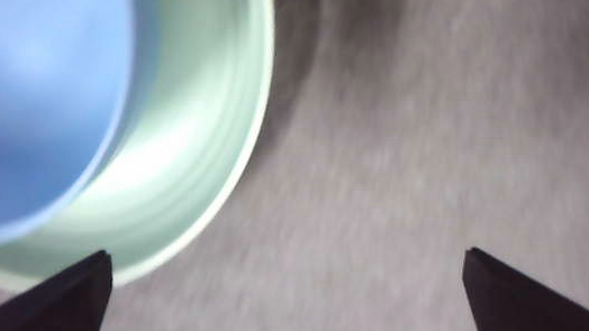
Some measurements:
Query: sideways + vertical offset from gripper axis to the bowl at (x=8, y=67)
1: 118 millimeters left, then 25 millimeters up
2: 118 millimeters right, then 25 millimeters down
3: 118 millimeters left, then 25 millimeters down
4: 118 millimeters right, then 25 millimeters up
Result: 1
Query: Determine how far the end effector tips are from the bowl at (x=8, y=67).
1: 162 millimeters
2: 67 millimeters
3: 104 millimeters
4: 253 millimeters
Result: 1
